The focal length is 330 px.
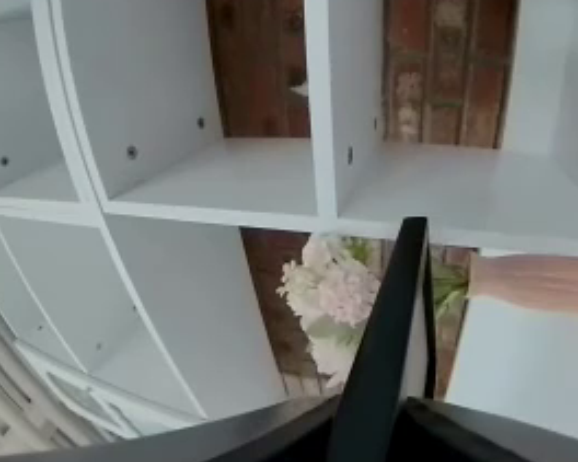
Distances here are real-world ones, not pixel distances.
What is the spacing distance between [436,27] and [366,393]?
1.480ft

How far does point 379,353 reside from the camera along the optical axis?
9.8cm

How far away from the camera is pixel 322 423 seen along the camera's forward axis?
85 millimetres

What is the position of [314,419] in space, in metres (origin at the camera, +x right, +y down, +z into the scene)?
(0.005, 0.053, 0.086)

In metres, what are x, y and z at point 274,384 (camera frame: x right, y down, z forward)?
(-0.048, 0.394, 0.825)

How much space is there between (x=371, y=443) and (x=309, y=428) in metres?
0.02

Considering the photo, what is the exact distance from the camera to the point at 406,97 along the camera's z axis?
1.387 ft

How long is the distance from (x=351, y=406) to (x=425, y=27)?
1.492ft

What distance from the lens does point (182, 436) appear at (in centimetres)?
7.7

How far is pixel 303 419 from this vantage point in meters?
0.09

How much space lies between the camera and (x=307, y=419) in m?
0.09

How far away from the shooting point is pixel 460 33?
14.05 inches

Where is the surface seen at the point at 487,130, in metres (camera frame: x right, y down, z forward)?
(0.270, -0.146, 0.398)

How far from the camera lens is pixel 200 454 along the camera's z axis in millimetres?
69

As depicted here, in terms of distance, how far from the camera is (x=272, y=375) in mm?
815
